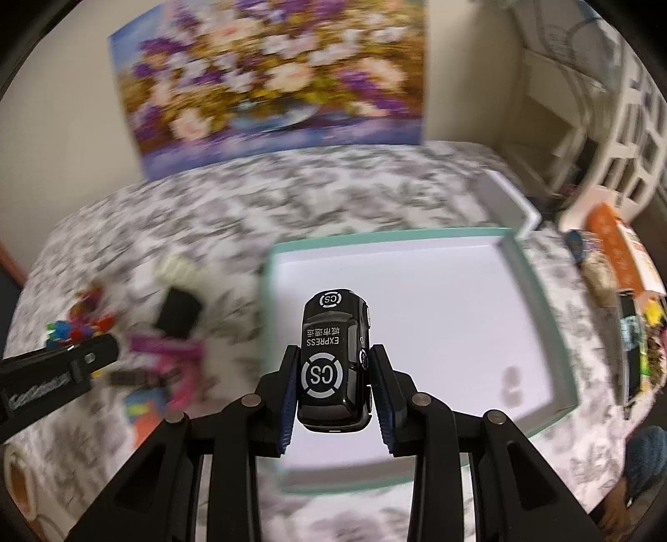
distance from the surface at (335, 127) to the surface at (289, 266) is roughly 11.6 inches
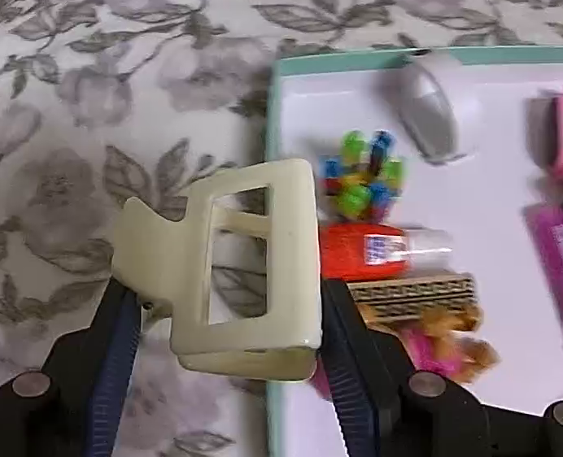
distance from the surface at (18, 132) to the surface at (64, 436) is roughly 11.4 inches
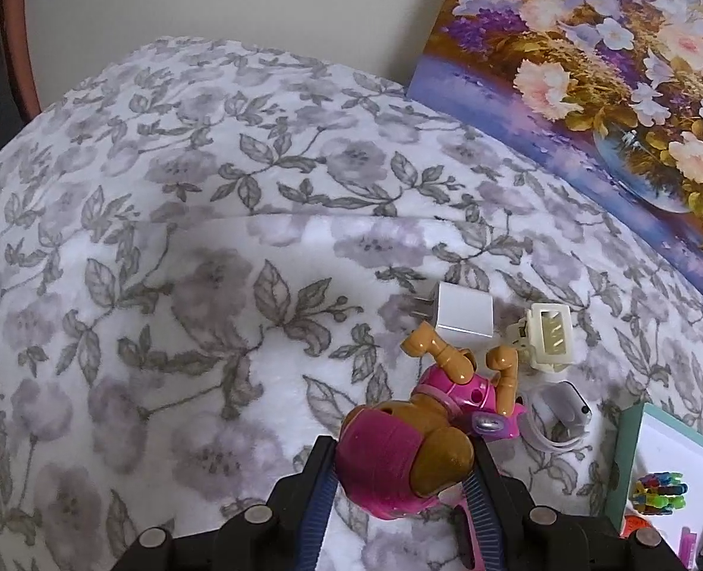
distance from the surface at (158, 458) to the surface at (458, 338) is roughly 8.4 inches
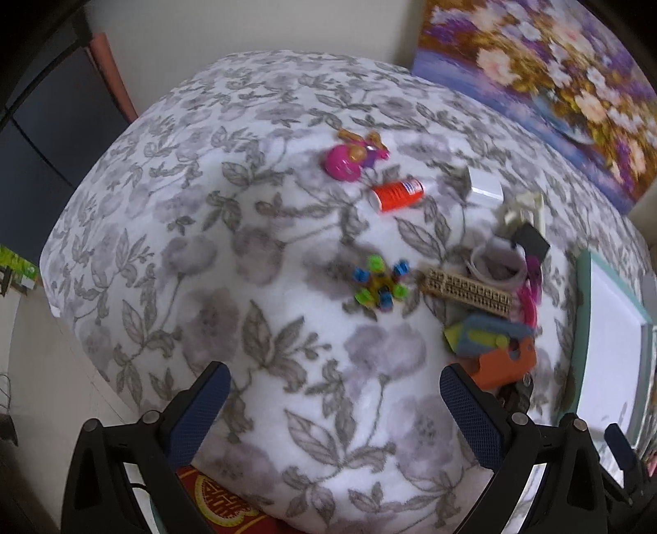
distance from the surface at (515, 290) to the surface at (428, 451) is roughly 6.1 inches
